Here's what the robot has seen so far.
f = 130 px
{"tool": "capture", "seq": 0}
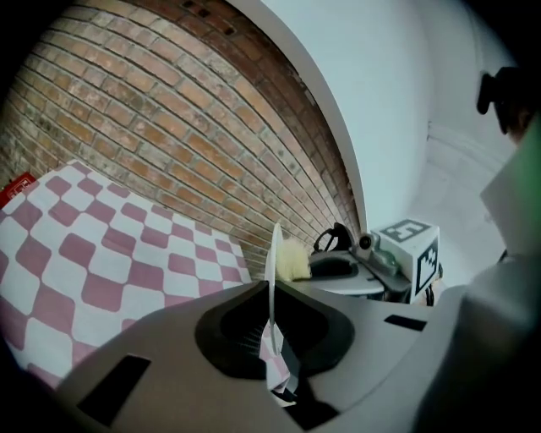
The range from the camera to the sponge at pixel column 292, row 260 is 12.2 centimetres.
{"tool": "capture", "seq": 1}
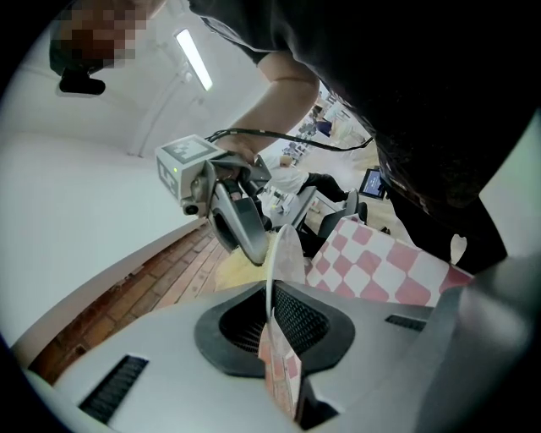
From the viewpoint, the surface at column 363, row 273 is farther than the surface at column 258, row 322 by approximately 25.2 centimetres.
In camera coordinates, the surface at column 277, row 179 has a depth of 138.0 centimetres.
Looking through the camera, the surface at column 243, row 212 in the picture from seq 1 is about 13.3 centimetres away.
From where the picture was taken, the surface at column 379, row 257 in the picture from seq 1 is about 31.2 centimetres away.
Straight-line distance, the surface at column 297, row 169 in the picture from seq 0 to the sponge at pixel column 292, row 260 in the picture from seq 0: 52.3 centimetres.
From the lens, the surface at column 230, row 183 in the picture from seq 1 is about 14.5 centimetres away.
